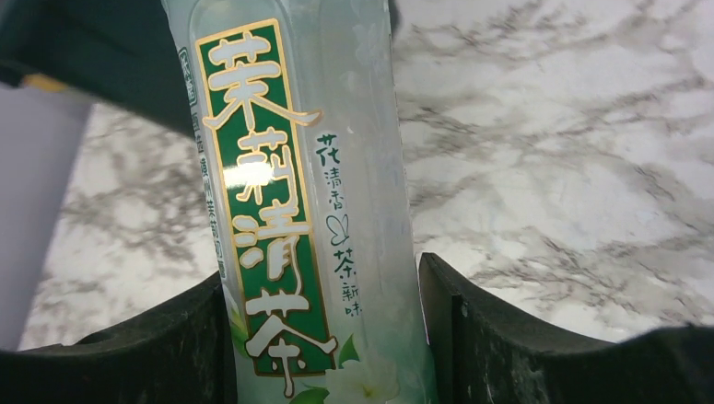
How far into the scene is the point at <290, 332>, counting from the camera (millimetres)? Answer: around 88 millimetres
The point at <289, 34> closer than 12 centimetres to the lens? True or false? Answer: true
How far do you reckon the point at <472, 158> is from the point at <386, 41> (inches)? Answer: around 13.8 inches
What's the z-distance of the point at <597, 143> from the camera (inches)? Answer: around 15.0 inches
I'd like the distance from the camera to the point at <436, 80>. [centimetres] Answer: around 47.2 centimetres
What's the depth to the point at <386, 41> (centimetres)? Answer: around 9.8 centimetres
